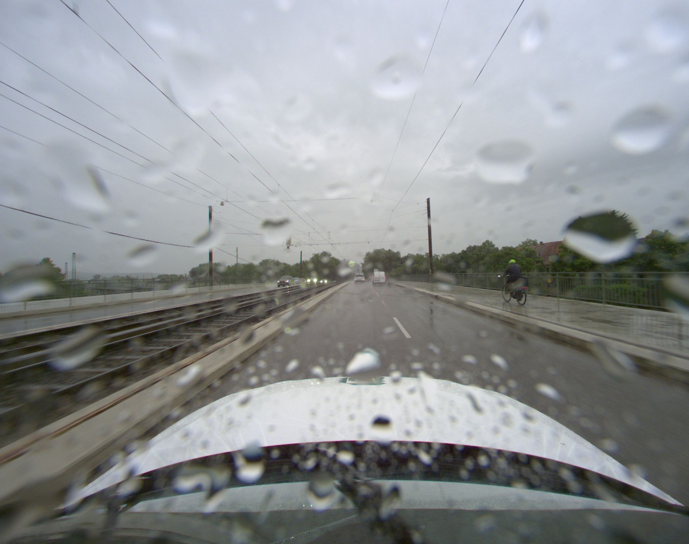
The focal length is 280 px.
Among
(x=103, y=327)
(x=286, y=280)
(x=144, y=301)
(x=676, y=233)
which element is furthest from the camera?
(x=676, y=233)

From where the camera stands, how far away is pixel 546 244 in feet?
236

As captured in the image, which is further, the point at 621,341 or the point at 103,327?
the point at 103,327

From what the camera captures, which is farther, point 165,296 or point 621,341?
point 165,296

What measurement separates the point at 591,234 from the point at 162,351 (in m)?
70.9

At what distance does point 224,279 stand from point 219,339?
39.0m

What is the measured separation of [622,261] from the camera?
1988 inches

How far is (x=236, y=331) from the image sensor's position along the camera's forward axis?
7.57 metres

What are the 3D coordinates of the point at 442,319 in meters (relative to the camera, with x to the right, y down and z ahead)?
(3.15, 1.50, 8.77)

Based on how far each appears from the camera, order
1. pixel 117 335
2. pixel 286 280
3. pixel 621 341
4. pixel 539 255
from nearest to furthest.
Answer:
pixel 621 341
pixel 117 335
pixel 286 280
pixel 539 255

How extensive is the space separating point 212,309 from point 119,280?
707 inches

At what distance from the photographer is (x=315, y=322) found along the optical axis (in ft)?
28.6

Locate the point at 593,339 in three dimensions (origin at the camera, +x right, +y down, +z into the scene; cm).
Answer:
(487, 131, 523)

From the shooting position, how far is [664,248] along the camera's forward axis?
4922 cm

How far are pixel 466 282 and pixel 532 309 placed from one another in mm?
15070

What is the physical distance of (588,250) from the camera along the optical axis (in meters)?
52.9

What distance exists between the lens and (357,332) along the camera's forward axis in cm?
708

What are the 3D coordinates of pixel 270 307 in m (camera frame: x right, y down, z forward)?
(-3.24, 1.58, 12.59)

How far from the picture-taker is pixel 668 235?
4724 centimetres

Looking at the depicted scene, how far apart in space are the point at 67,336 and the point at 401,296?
14946mm

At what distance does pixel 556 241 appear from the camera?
69456 millimetres

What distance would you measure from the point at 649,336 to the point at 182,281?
3700 centimetres

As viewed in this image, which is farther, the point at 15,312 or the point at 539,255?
the point at 539,255
